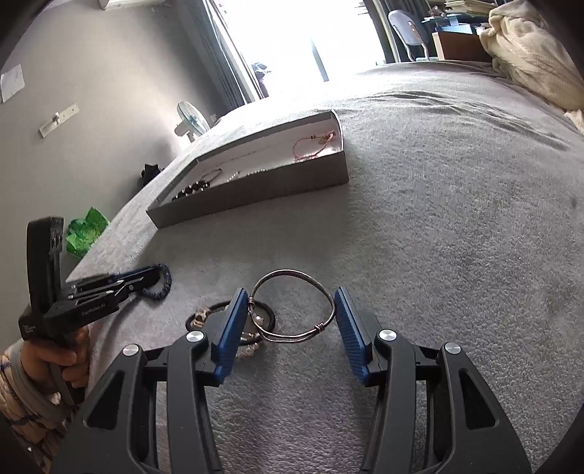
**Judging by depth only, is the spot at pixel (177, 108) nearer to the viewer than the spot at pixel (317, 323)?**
No.

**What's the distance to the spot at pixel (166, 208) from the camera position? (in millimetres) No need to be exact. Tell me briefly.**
Its depth is about 277 millimeters.

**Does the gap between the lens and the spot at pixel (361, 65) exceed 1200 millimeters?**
Yes.

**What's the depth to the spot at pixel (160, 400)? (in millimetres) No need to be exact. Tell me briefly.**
Looks like 98 millimeters.

